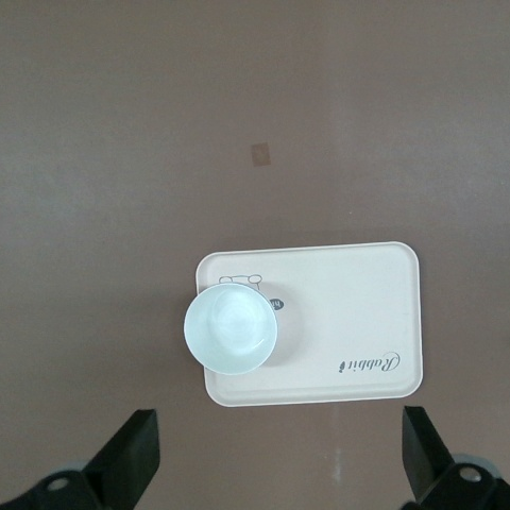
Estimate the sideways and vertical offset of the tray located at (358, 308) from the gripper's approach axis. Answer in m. Shift 0.080 m to the right and 0.042 m down.
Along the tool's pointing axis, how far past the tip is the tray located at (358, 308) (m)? Around 0.409 m to go.
